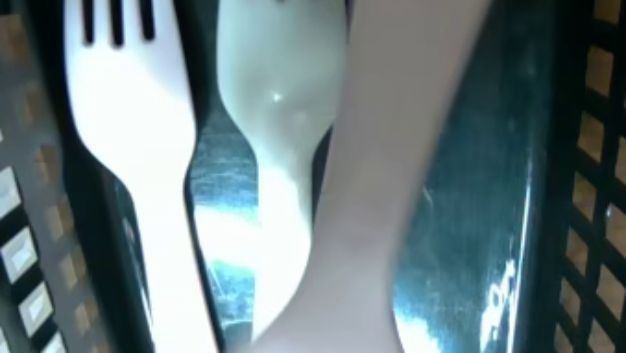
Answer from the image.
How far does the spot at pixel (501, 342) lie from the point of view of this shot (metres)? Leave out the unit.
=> 0.154
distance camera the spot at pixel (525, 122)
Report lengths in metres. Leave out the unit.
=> 0.132
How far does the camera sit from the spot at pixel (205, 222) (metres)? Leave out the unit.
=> 0.143
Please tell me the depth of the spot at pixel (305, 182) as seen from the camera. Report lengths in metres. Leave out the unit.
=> 0.135
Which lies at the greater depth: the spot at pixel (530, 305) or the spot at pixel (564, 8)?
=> spot at pixel (530, 305)
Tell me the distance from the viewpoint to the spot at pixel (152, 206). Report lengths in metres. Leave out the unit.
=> 0.139
